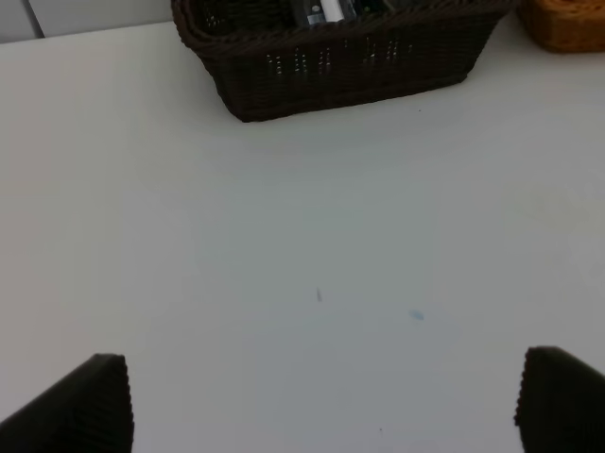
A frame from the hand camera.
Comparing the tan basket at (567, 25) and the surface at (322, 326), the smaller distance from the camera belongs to the surface at (322, 326).
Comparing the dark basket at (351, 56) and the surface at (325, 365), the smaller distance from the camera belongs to the surface at (325, 365).
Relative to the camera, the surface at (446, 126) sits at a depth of 53.5 cm.
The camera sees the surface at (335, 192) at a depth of 48.8 cm.
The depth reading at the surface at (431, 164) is 50.6 cm.
